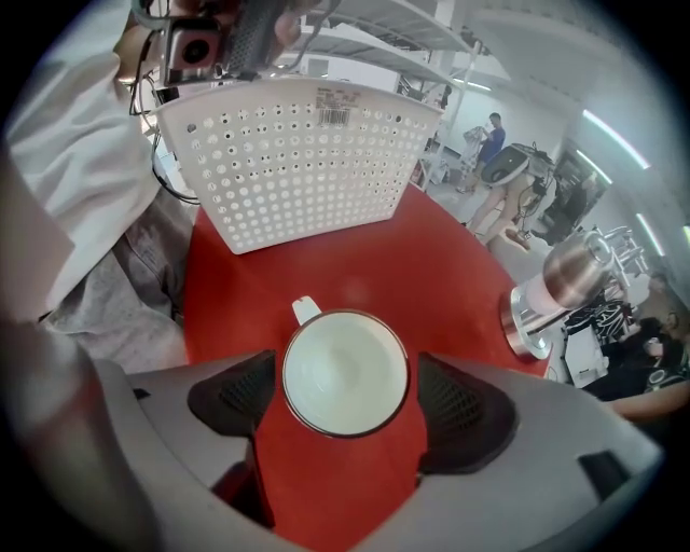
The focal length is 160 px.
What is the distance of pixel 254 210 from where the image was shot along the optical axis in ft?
0.646

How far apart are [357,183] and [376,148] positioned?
0.193 feet

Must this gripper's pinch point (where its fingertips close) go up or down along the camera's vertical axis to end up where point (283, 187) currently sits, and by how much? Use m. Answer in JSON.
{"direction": "up", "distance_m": 0.163}

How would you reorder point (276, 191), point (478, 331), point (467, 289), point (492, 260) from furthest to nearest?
point (492, 260)
point (467, 289)
point (478, 331)
point (276, 191)

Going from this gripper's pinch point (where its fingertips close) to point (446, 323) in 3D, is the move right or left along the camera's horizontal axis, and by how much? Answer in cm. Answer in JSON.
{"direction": "right", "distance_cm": 17.1}

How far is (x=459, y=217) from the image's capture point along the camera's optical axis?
2.058 metres

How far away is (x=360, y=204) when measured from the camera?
26.6 centimetres

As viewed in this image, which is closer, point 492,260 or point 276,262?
point 276,262

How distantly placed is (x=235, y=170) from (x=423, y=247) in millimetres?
332

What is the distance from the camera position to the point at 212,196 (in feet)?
0.503

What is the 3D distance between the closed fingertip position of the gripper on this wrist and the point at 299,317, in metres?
0.115

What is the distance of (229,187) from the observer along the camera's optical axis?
15.5 centimetres

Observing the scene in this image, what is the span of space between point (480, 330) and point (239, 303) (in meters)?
0.389

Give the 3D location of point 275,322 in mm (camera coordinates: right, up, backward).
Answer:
(-90, -66, -201)

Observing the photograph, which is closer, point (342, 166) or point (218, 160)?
point (218, 160)

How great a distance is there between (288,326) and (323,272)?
96 mm

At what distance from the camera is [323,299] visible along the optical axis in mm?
227

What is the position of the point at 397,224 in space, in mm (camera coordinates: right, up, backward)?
(116, 105, -332)

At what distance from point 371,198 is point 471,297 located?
261mm

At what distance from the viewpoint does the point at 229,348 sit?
0.174 metres

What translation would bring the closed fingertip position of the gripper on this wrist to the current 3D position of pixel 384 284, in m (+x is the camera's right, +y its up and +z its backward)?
(0.072, 0.036, -0.145)

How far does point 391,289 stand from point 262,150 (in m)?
0.252

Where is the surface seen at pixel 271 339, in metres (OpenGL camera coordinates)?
(-0.093, -0.084, -0.190)

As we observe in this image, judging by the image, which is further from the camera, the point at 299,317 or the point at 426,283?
the point at 426,283

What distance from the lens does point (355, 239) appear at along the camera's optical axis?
29.4cm

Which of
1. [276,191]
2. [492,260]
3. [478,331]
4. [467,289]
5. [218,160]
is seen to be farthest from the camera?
[492,260]

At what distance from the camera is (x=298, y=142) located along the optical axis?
148 mm
